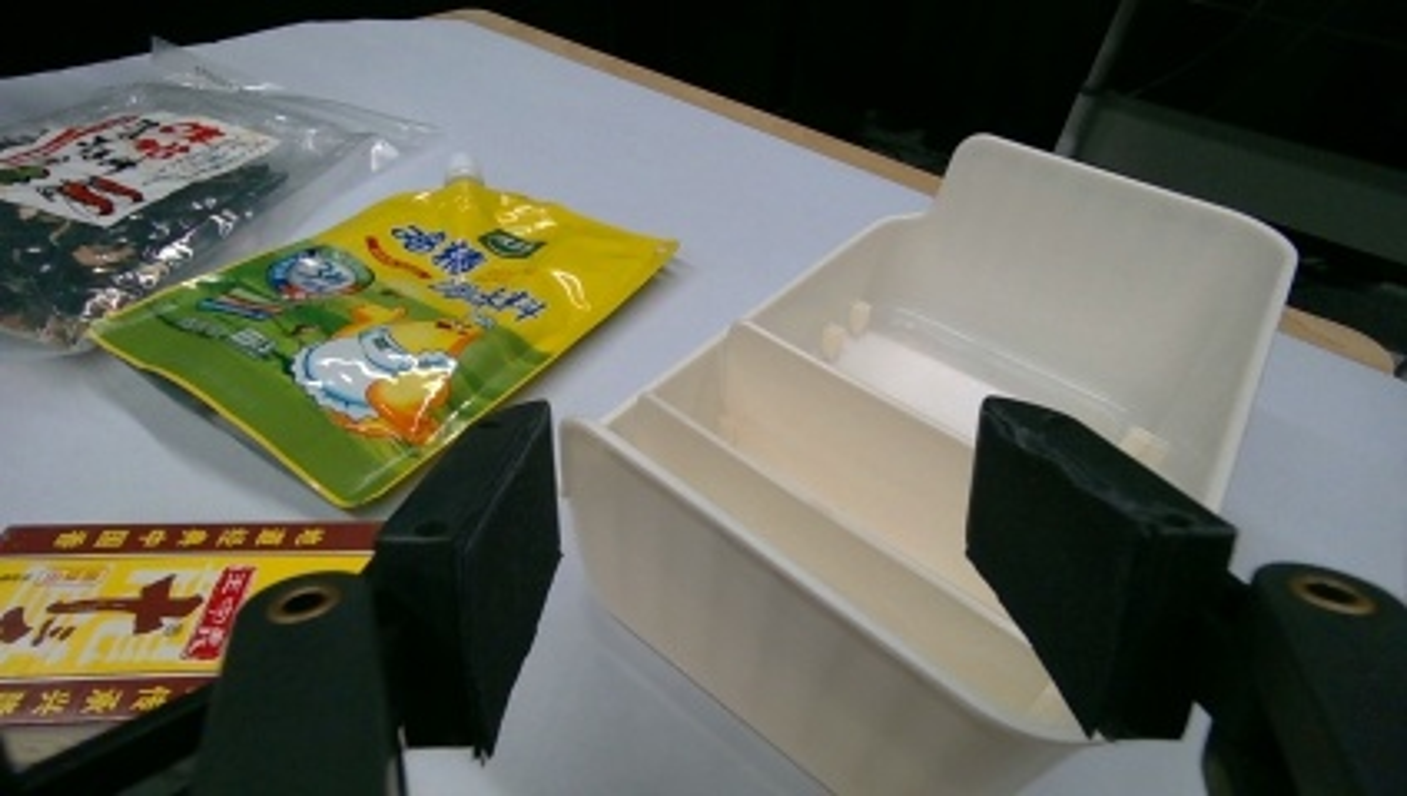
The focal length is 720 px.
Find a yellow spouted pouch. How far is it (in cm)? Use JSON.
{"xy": [360, 339], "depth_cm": 27.9}
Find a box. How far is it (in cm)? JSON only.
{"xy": [1073, 290], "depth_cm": 30.1}
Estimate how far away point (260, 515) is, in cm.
24.2
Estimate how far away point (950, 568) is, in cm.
23.1
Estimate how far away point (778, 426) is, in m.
0.251
